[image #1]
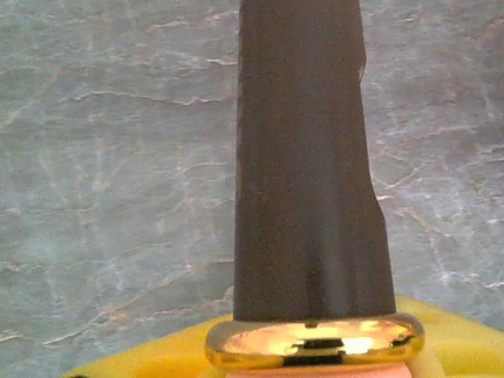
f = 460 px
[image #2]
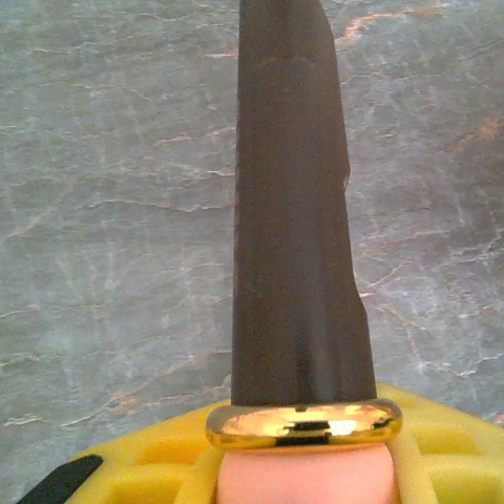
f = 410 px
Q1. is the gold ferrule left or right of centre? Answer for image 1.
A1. Right

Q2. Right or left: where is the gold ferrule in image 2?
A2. Right

